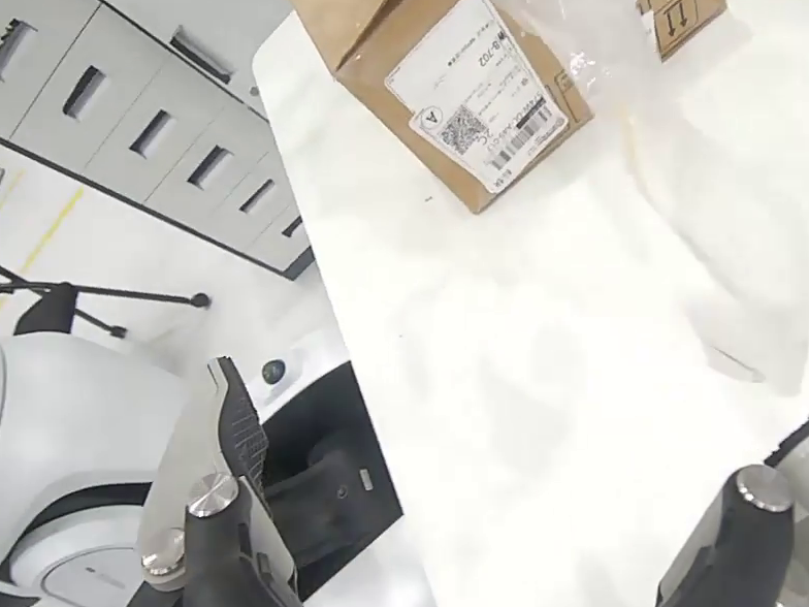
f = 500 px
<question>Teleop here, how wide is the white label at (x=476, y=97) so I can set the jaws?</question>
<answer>Roughly 8.4 cm</answer>
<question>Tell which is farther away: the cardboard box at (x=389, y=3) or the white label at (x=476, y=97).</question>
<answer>The white label</answer>
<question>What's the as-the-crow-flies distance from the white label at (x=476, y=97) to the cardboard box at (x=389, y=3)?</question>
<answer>Roughly 8.2 cm</answer>
